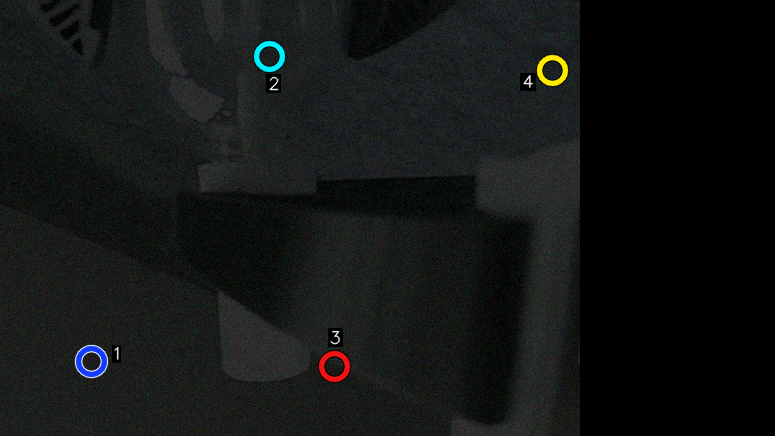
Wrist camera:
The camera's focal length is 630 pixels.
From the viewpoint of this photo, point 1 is 18.1 inches away.
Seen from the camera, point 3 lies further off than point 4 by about 12.3 inches.
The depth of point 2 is 4.1 inches.
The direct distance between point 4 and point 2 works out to 8.8 inches.
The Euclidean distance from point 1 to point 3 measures 9.2 inches.
